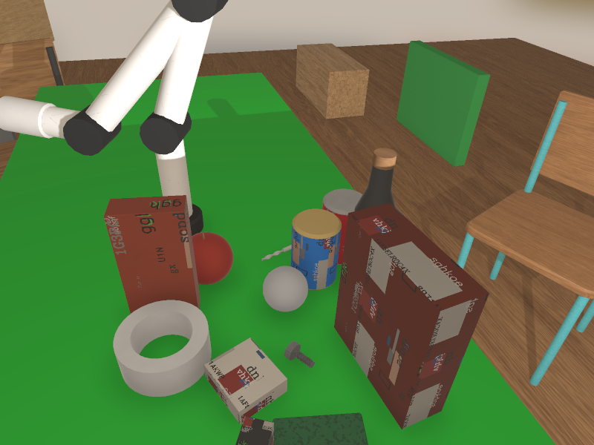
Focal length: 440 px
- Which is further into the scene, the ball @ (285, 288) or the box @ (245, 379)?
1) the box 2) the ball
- 2
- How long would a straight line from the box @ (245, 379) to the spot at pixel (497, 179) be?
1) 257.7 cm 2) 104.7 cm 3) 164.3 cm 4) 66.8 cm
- 1
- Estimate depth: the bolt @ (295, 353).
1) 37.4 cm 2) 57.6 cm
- 2
